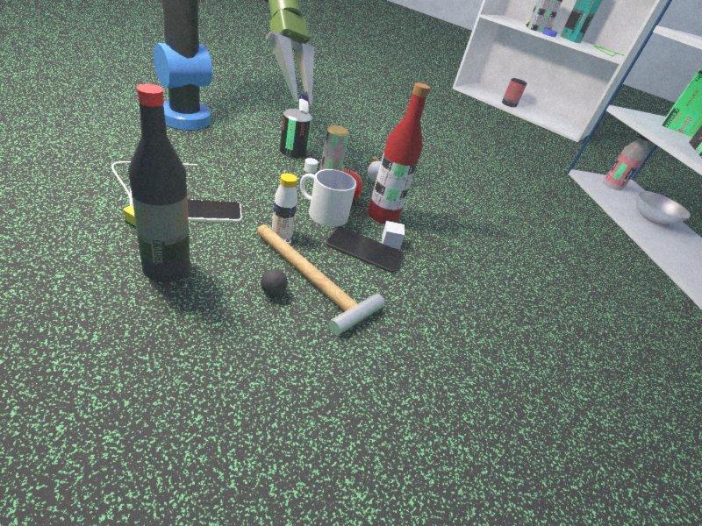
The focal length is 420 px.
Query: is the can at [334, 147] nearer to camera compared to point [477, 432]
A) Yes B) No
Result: B
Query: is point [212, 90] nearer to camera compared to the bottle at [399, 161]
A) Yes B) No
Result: B
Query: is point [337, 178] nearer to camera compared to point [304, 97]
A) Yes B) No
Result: B
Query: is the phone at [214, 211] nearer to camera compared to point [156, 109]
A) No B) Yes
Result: A
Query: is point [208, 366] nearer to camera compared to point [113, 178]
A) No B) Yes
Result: B
